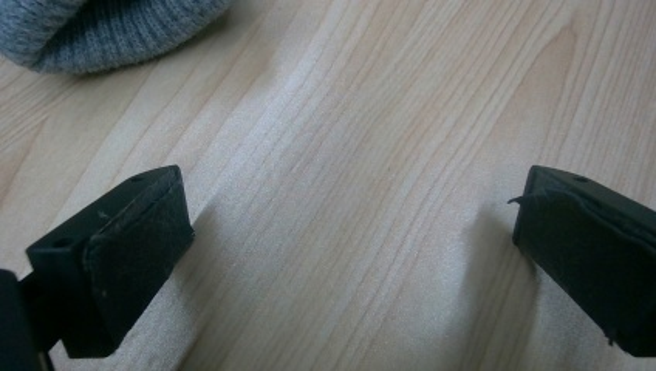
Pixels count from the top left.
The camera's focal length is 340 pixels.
Q1. Between the surface at <342, 232> and the surface at <599, 214>, what's the distance? (Unit: centimeters) Format: JSON
A1. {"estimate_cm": 5.8}

Q2. How far is the surface at <650, 192> from me, looking through this camera? (Unit: centimeters) Format: JSON
A2. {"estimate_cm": 10.2}

Q3. farther from camera: the surface at <342, 232> or the surface at <599, 214>? Format: JSON
A3. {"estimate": "surface at <342, 232>"}

Q4. Give the depth of the surface at <191, 23> relative to the camera. (Unit: centimeters) Format: JSON
A4. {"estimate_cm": 10.9}

